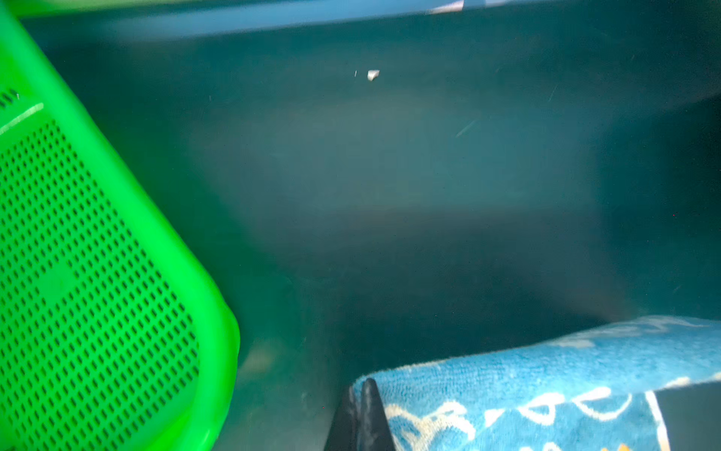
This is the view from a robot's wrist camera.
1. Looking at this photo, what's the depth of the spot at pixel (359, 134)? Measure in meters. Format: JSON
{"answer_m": 0.247}
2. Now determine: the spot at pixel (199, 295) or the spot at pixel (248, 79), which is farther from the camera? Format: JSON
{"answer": "spot at pixel (248, 79)"}
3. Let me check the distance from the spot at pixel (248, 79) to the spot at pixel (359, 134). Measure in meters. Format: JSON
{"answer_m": 0.127}
